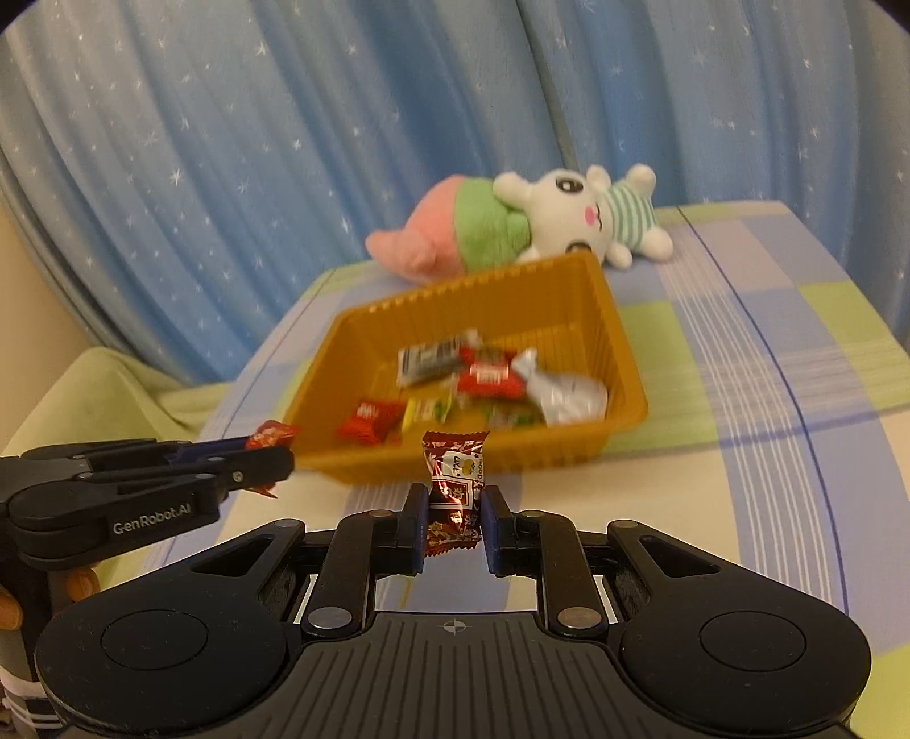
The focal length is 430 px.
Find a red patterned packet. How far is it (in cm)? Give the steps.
Pixel: (453, 455)
Endpoints: (455, 434), (455, 548)
Apparent span = 548 − 434 = 114 px
Physical span ≈ 4.0 cm
Depth = focal length × physical span ÷ apparent span = 430 × 4.0 ÷ 114 = 15.1 cm
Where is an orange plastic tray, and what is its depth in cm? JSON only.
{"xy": [557, 306], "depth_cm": 39.3}
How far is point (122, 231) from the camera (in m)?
0.798
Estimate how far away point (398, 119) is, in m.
0.584
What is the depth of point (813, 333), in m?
0.279
